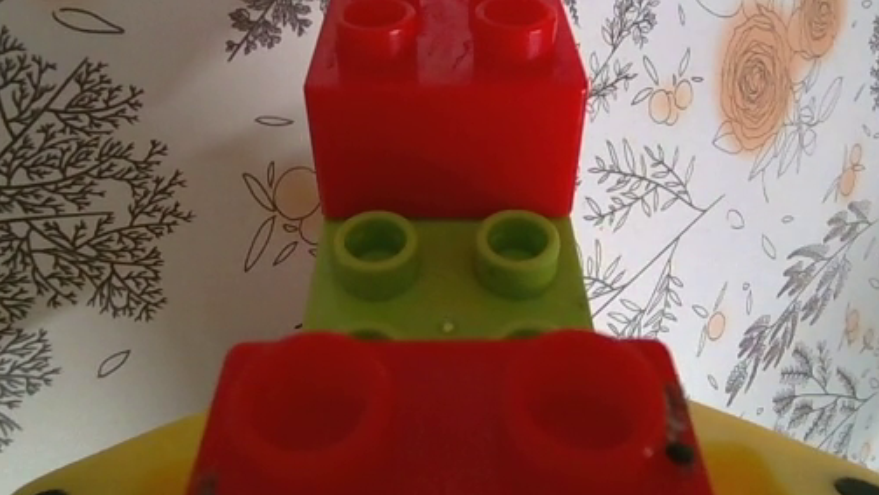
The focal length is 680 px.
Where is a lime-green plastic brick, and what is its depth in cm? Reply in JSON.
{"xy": [500, 275], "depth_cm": 7.5}
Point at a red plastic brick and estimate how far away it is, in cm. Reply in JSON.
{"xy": [446, 90], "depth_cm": 7.5}
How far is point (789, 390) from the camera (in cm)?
24.6
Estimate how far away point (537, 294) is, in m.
0.077
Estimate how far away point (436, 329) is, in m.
0.073
